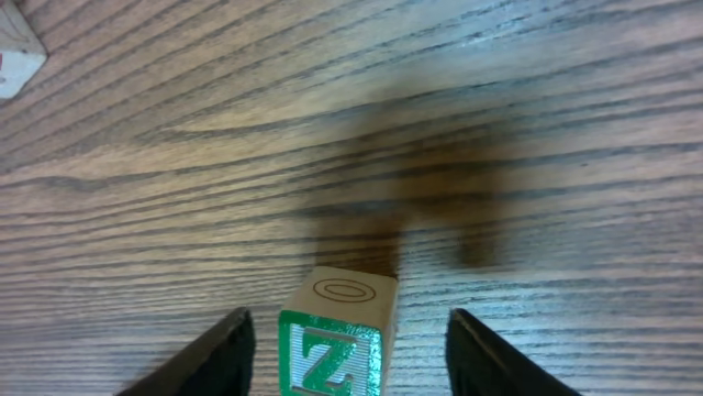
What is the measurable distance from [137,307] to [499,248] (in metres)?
0.148

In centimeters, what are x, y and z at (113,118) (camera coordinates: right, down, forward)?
(-9.0, -3.0, 13.5)

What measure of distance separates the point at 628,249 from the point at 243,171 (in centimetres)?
12.2

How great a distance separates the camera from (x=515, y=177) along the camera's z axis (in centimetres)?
10.4

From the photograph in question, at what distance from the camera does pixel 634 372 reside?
0.108 meters

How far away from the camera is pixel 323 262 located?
12.6 centimetres

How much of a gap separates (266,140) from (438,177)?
5.8 centimetres

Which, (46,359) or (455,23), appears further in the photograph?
(46,359)

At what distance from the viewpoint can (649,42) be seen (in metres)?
0.089

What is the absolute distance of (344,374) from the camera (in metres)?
0.096

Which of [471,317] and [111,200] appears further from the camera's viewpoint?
[111,200]

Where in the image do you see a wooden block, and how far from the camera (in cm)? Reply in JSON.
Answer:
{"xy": [335, 344], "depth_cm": 9.4}

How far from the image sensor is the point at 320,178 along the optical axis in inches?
4.71

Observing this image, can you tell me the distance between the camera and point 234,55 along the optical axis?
11.8 centimetres

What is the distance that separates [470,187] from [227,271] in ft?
0.308

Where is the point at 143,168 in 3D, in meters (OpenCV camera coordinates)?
(-0.079, -0.011, 0.137)

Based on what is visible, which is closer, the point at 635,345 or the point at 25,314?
the point at 635,345

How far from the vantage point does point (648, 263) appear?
0.100 m
